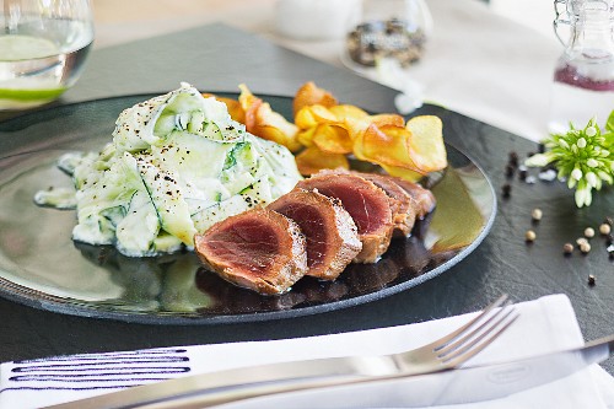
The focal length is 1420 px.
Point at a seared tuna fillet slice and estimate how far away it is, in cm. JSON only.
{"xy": [256, 251], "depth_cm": 64.6}
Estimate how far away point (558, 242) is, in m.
0.710
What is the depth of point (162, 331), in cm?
62.9
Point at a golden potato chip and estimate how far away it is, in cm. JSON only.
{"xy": [267, 120], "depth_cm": 76.9}
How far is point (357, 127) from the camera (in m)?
0.757
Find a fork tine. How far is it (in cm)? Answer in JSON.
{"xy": [467, 326], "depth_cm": 58.2}
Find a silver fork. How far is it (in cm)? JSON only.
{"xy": [314, 369], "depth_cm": 56.0}
